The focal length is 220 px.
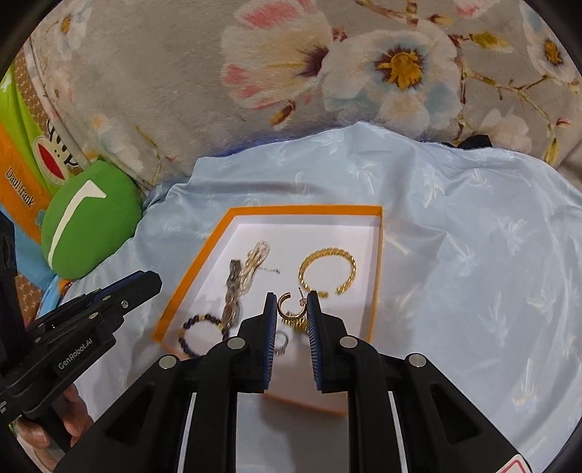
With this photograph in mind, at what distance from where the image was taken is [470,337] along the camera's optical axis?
0.137 m

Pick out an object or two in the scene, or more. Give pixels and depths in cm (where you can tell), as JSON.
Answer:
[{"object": "floral grey blanket", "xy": [327, 73], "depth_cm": 24.2}, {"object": "orange-rimmed white tray", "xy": [378, 255], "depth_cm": 19.8}, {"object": "dark bead bracelet", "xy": [198, 333]}, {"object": "green cushion", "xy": [91, 215]}, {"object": "printed orange-green box", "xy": [22, 164]}, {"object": "silver ring", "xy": [282, 342]}]

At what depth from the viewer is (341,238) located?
0.829 feet

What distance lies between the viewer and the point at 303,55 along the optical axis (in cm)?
22.2

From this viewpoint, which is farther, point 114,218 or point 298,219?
point 114,218

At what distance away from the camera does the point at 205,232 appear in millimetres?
338

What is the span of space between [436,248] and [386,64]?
0.795 ft

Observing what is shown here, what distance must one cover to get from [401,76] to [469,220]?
208 mm

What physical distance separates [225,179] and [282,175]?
0.100 m

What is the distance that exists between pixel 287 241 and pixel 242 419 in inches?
7.99

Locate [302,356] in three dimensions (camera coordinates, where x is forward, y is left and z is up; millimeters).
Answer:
(177, -8, -96)

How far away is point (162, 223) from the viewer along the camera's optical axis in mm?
379

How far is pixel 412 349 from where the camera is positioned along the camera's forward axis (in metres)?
0.150

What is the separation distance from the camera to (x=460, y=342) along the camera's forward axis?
0.456ft

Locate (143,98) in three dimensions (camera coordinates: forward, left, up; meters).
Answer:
(0.278, 0.273, 0.268)

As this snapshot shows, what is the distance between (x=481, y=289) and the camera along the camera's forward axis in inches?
6.25

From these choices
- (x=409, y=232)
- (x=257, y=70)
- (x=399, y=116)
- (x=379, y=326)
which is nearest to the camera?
(x=379, y=326)

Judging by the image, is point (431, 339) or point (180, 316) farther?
point (180, 316)
